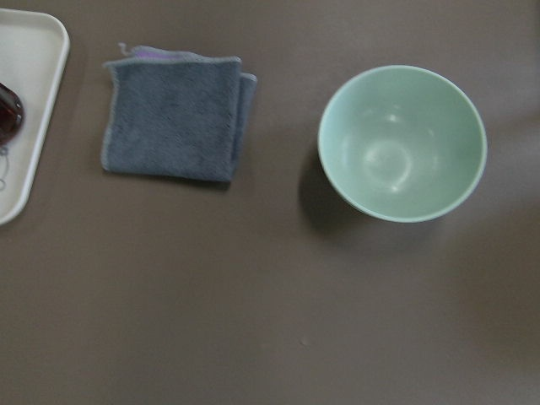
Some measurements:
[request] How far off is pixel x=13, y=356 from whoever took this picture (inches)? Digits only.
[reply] 13.4
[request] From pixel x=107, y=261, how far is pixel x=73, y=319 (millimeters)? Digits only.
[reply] 57
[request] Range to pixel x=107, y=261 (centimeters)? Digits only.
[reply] 35.7
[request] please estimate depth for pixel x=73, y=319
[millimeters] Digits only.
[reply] 347
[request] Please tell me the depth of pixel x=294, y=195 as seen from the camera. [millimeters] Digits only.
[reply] 366
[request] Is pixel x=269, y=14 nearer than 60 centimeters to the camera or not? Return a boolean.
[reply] True
